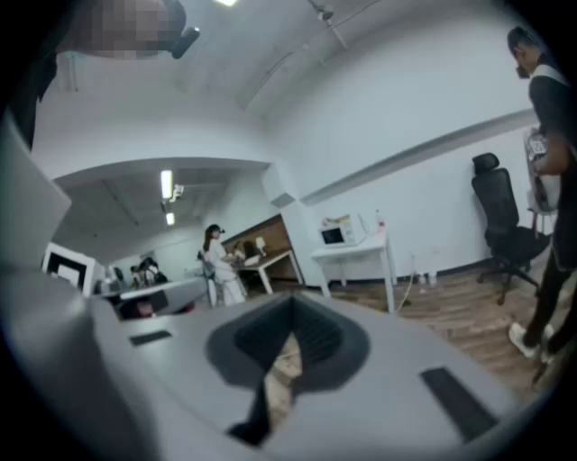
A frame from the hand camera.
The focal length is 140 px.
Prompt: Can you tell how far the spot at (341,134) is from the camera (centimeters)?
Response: approx. 134.2 cm

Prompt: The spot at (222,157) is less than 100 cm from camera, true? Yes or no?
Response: no

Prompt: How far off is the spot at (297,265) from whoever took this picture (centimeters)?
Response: approx. 250.0 cm

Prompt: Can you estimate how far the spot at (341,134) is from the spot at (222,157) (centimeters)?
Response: approx. 140.9 cm

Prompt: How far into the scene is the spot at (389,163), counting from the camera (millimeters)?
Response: approx. 1229 mm

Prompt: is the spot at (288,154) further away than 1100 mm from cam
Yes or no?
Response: yes

